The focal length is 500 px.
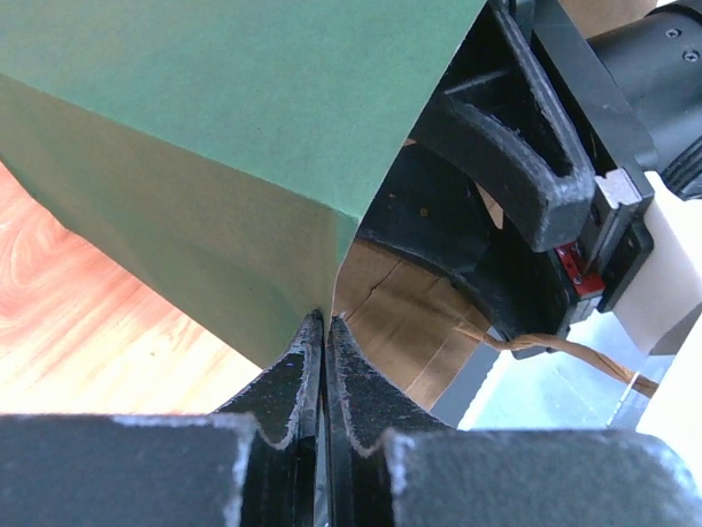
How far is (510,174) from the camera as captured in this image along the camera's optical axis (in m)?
0.106

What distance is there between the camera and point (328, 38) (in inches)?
4.84

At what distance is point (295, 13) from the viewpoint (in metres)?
0.129

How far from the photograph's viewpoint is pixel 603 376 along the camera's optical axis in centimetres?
52.5

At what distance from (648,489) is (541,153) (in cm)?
8.7

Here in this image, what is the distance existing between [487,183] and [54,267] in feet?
0.924

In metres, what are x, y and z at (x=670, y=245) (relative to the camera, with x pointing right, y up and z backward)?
(0.071, 0.004, -0.113)

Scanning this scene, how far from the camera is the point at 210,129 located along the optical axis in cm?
11.6

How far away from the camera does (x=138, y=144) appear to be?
0.415ft

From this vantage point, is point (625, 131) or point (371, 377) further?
point (625, 131)

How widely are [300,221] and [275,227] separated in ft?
0.035

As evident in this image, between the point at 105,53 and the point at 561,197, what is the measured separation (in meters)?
0.128

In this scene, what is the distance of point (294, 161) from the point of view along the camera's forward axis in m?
0.108

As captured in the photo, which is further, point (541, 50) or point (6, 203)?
point (6, 203)

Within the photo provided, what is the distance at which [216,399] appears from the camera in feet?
1.102

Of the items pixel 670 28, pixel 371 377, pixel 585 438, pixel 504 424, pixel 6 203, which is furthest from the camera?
pixel 504 424

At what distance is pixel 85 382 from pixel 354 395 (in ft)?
0.896

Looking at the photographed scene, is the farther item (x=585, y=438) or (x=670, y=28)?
(x=670, y=28)

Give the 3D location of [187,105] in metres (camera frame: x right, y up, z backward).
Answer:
(-0.041, 0.039, -0.121)

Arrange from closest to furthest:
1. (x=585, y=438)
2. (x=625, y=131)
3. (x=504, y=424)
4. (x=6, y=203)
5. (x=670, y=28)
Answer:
(x=585, y=438) < (x=625, y=131) < (x=670, y=28) < (x=6, y=203) < (x=504, y=424)

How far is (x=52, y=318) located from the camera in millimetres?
294

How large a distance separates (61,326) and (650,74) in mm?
317

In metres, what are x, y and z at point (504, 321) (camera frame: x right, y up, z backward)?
(0.056, -0.021, -0.184)
